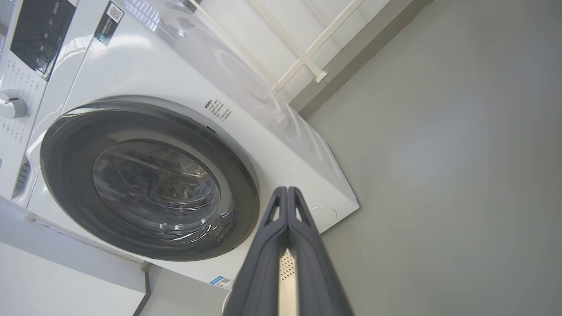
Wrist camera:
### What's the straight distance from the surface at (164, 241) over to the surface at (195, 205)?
4.3 inches

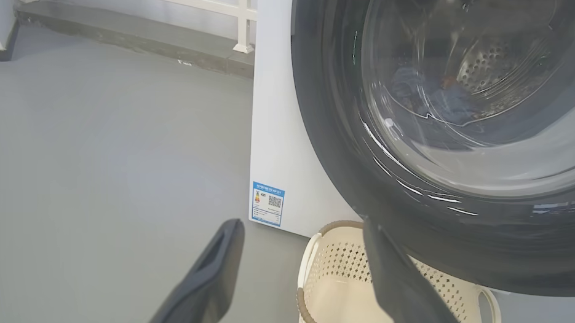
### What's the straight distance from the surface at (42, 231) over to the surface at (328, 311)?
22.5 inches

